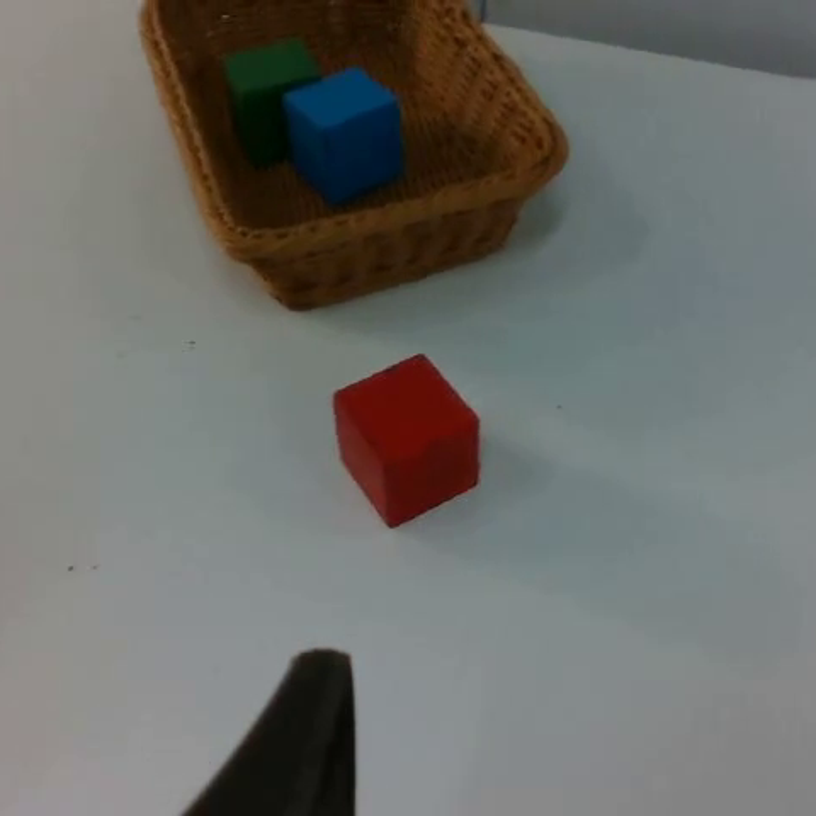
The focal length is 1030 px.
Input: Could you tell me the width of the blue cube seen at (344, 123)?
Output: 7.0cm
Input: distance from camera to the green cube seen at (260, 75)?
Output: 61.7cm
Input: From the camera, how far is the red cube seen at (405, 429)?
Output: 44.8cm
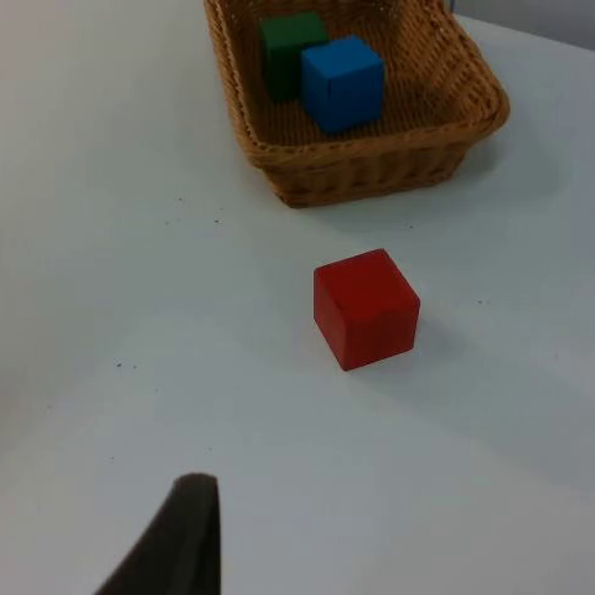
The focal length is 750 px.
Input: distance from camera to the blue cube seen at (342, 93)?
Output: 59.1cm
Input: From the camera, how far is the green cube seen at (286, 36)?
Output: 62.3cm
